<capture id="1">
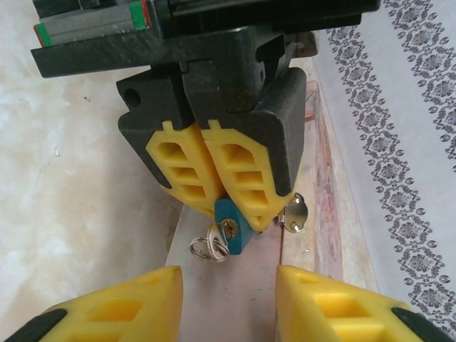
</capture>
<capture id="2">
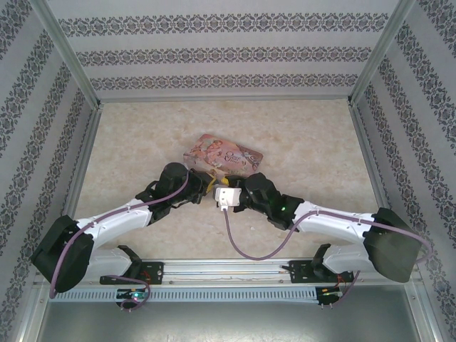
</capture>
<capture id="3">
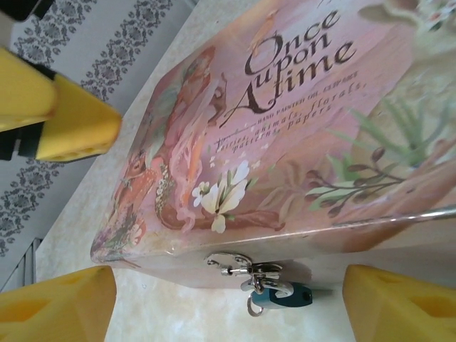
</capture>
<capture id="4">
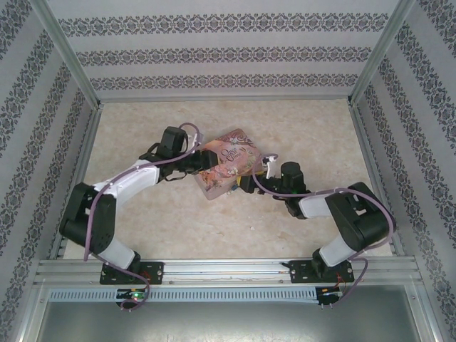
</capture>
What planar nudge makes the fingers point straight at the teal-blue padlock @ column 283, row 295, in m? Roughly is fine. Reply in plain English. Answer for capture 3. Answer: The offset is 0.03 m right and 0.04 m down.
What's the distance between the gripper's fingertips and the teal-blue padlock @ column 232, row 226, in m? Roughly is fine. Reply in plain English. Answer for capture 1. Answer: That's about 0.03 m.
